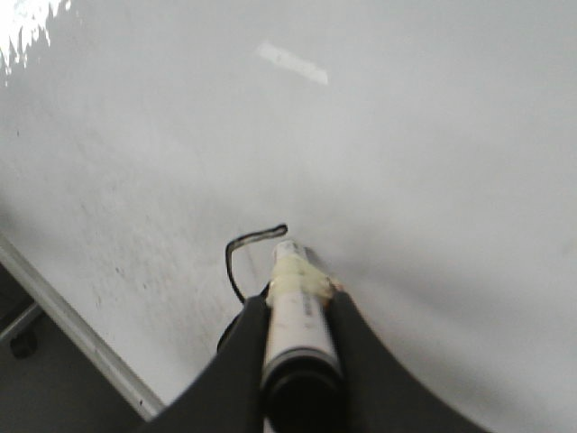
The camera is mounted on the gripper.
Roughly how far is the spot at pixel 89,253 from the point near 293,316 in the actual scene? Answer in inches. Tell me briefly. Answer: approx 9.5 in
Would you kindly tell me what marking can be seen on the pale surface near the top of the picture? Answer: There is a short, bright white slanted streak.
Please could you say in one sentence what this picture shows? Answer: It shows a close view of a dark gripper and a pale, tube-like object over a light-coloured surface, with a thin dark curved piece nearby.
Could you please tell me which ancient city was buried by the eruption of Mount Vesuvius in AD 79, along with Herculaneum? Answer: It was the Roman city of Pompeii.
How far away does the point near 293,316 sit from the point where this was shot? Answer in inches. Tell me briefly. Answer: Looks like 3.8 in.
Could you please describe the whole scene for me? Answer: A pale grey or white surface fills most of the view, with a dark gripper reaching in from the bottom edge and a light-coloured, tube-like object in line with it. A thin, dark, curved piece that looks like a cord or hook sits near the tip. At the lower left, the surface ends in a light edge, with a dark area beyond it.
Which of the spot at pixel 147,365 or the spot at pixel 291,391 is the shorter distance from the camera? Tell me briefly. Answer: Closer: the spot at pixel 291,391
